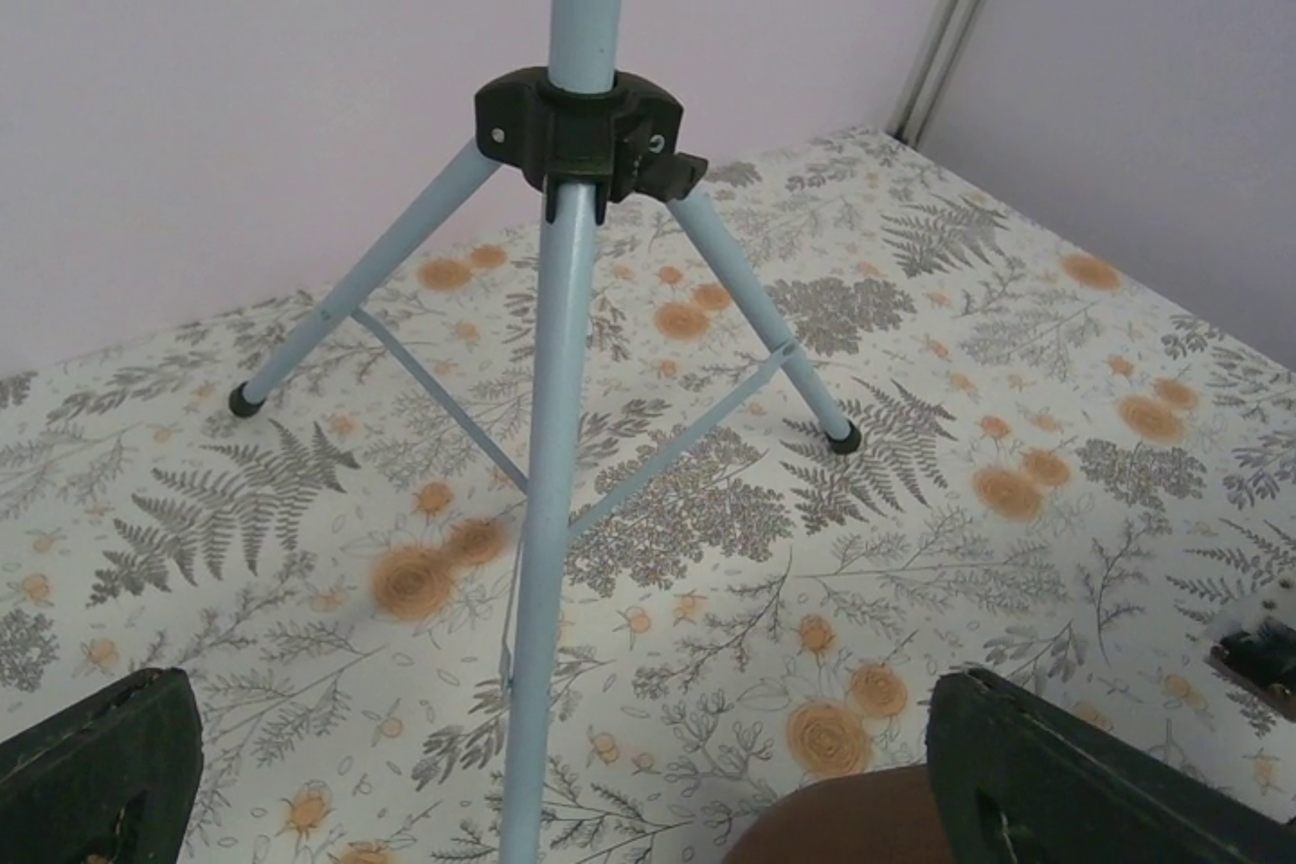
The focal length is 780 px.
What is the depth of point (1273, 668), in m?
0.259
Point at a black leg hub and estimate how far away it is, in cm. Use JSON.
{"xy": [596, 139], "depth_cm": 21.4}
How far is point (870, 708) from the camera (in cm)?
38.0
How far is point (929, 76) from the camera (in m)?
0.770
